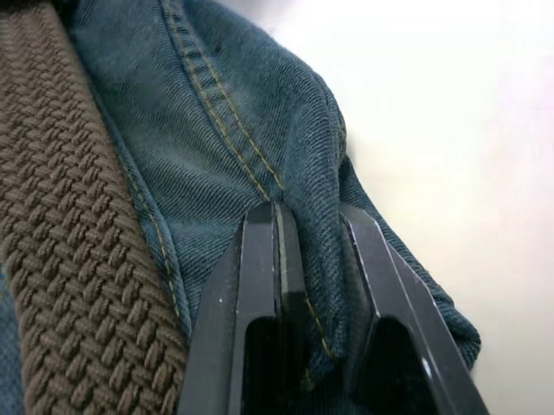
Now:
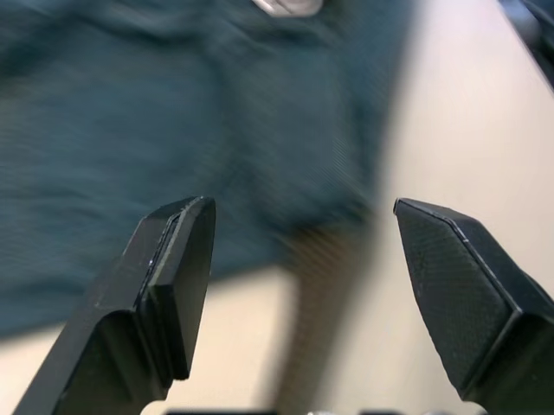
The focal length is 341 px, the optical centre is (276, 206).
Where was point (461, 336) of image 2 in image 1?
on the gripper
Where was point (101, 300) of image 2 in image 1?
on the gripper
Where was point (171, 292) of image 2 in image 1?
on the gripper
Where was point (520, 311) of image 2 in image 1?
on the gripper
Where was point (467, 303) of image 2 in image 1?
on the gripper
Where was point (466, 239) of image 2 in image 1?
on the gripper
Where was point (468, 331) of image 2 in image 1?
on the gripper
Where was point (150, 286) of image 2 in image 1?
on the gripper
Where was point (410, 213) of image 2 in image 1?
on the gripper
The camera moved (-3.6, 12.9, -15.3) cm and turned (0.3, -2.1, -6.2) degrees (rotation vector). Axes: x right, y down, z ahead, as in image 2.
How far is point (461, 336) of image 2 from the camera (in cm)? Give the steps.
Same point in image 1: it moves with the camera, so can't triangulate
Estimated depth ≈ 6.8 cm
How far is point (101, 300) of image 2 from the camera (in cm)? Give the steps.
Same point in image 1: it moves with the camera, so can't triangulate
Estimated depth ≈ 5.7 cm
